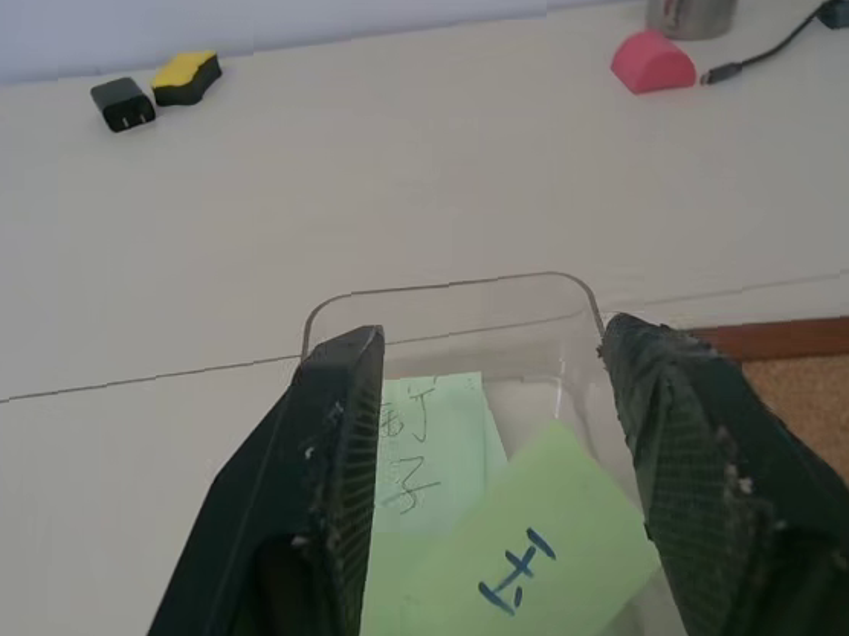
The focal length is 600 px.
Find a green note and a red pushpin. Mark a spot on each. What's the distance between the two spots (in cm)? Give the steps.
Green note: at (552, 554), depth ≈ 18.2 cm
Red pushpin: at (651, 63), depth ≈ 45.3 cm
Difference in the image plane ≈ 28.3 cm
Depth difference = 45.3 − 18.2 = 27.1 cm
Total distance = √(difference in the image plane² + depth difference²) = √(28.3² + 27.1²) = 39.2 cm
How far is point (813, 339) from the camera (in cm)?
24.5
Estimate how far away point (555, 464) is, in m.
0.21
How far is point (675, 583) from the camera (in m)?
0.08
